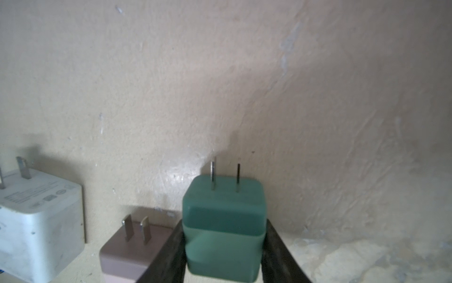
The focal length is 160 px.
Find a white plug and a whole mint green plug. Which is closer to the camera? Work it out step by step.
White plug: pixel (36, 227), depth ~ 9.6 cm
Whole mint green plug: pixel (223, 244), depth ~ 7.3 cm
Compare the depths: 7.3 < 9.6
Closer to the camera: whole mint green plug
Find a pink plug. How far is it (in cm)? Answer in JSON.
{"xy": [127, 255], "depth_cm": 9.7}
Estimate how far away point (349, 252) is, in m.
0.099
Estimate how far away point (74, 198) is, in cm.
11.5
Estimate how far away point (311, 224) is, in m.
0.099
